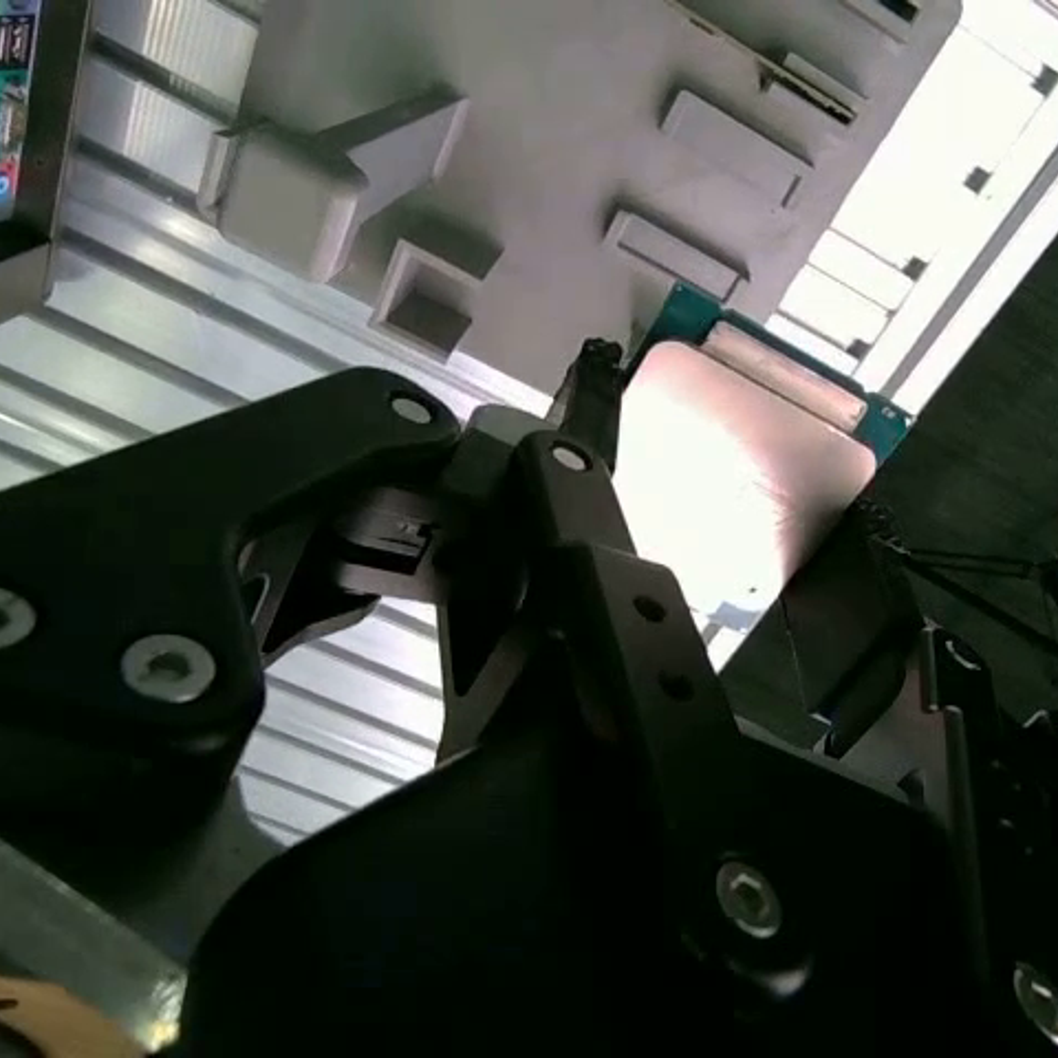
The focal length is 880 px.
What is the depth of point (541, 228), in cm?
34.7
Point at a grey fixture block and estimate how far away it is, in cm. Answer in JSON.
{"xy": [695, 122], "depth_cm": 31.4}
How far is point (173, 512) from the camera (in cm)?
7.4
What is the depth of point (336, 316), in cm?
37.7
